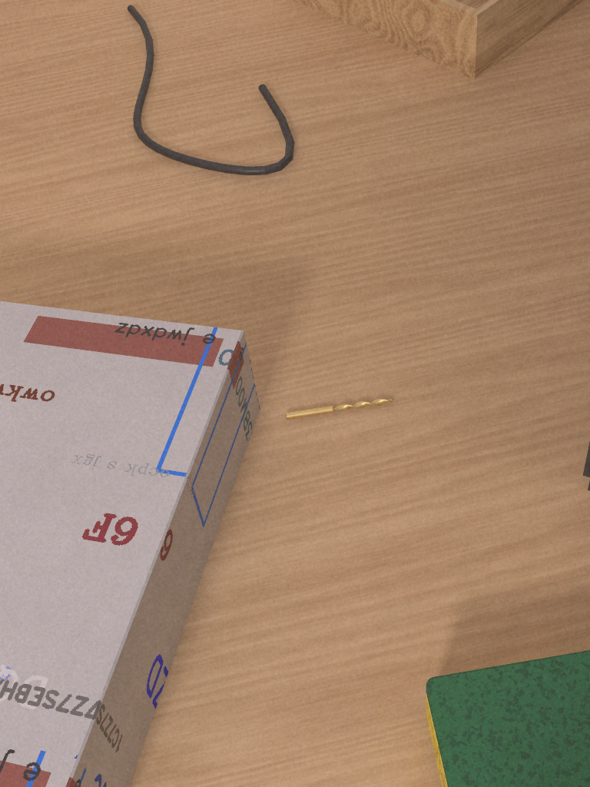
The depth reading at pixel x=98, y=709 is 32.5 centimetres.
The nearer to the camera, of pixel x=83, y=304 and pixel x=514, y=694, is pixel x=514, y=694.
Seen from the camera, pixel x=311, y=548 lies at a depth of 41.7 centimetres.
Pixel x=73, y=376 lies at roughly 41.7 centimetres from the camera.
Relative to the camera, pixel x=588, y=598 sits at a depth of 39.1 centimetres.
